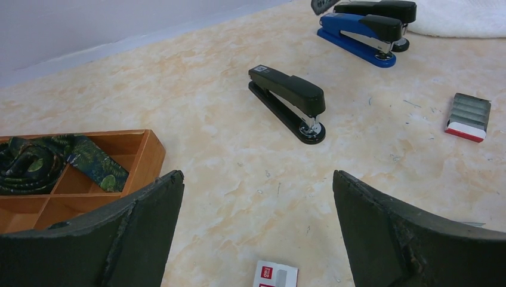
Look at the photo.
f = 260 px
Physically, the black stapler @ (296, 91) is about 13cm in length.
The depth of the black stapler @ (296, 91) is 30cm.
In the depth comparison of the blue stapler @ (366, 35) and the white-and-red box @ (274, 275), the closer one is the white-and-red box.
